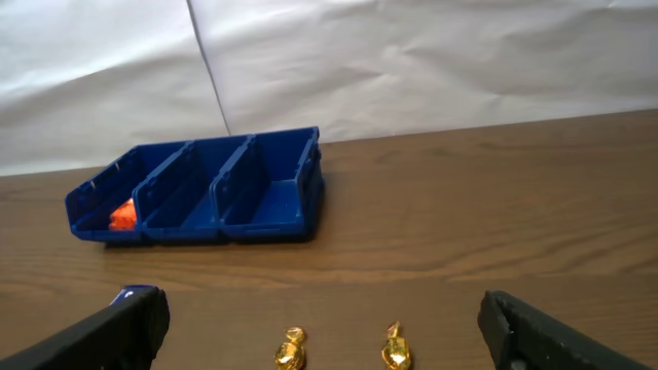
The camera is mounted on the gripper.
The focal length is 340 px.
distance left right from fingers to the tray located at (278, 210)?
Best guess: 0.071 metres left.
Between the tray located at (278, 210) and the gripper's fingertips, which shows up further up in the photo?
In the photo, the tray located at (278, 210) appears further up.
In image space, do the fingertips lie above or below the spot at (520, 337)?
In the shot, the fingertips are above the spot at (520, 337).
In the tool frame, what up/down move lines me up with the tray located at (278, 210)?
It's 0.164 metres down.
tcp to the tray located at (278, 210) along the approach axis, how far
It's 0.306 metres.
